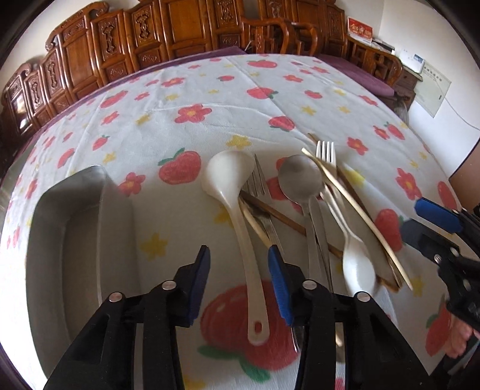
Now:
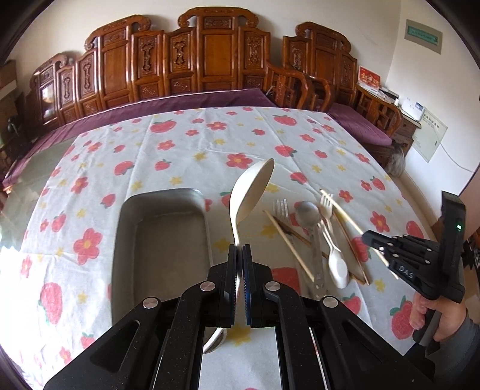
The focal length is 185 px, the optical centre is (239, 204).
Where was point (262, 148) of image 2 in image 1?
[228, 94]
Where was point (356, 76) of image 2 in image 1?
[345, 27]
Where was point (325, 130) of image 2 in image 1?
[316, 71]
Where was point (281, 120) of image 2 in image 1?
[258, 64]
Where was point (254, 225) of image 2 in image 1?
[204, 206]
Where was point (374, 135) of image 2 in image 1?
[374, 84]
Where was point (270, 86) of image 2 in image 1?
[249, 41]
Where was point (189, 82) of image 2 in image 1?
[157, 53]
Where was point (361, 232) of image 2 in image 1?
[388, 201]
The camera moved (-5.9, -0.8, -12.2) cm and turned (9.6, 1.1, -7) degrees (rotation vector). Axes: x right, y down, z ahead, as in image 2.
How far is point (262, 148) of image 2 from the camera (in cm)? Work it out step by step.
Same point in image 1: (228, 94)
Lens distortion: too large to triangulate
Estimated depth ≈ 41.9 cm
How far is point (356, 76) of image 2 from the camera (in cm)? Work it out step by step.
Same point in image 1: (345, 27)
Lens distortion: too large to triangulate
Estimated depth ≈ 105.2 cm
